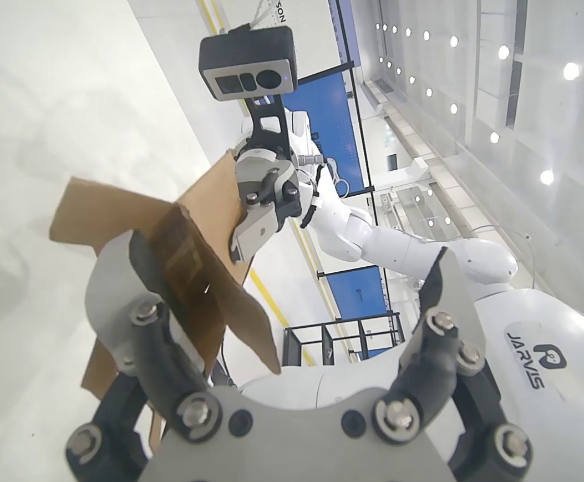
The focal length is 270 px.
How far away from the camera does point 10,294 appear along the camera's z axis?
23.9 cm

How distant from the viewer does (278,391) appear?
0.518m

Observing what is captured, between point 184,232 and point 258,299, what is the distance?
7.093 ft

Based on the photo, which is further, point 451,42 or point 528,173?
point 451,42

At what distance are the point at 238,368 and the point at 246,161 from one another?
5.867 feet

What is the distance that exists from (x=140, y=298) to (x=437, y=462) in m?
0.089

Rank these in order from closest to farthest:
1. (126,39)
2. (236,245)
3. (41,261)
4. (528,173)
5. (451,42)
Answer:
(236,245) < (41,261) < (126,39) < (528,173) < (451,42)

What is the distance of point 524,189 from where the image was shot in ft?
13.307

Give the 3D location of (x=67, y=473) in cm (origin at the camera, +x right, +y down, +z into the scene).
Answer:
(-22.5, 23.3, 24.6)

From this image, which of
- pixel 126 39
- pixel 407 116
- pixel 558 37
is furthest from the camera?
pixel 407 116

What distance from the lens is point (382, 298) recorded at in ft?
13.261

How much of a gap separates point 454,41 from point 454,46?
8.6cm

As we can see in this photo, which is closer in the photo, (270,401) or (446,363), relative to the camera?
(446,363)

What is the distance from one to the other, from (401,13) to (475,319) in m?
7.872

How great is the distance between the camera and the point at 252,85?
19.1 centimetres

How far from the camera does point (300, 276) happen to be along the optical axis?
3.499 metres

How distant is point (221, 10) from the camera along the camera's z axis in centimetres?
234.9

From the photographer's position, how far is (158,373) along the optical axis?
0.219 ft

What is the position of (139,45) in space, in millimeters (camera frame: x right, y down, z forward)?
(-284, -364, 473)

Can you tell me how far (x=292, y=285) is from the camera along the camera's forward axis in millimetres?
3119

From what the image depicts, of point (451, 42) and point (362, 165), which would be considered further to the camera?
point (451, 42)

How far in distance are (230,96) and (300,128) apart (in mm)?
142

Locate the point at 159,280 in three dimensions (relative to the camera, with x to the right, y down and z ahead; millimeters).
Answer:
(-49, 15, 99)
